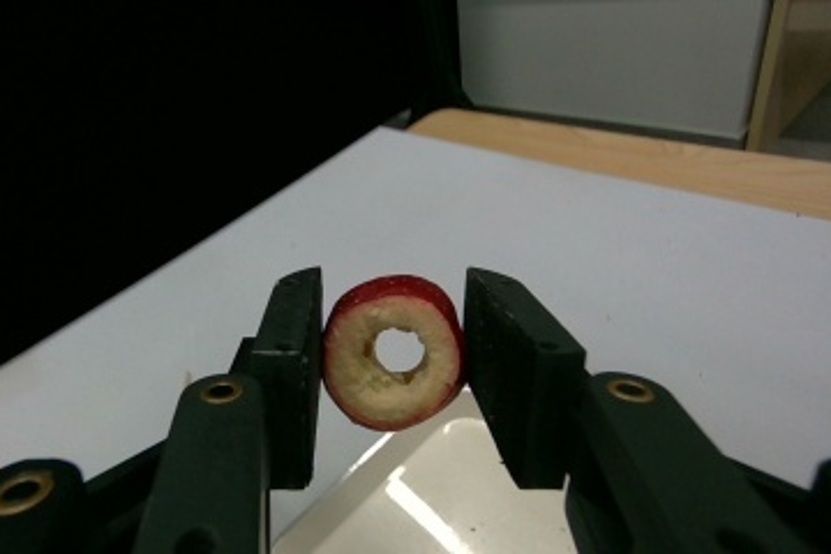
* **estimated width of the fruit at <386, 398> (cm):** 2.4
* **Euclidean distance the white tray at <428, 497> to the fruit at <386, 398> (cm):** 18.3
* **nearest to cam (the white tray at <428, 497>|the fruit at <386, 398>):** fruit
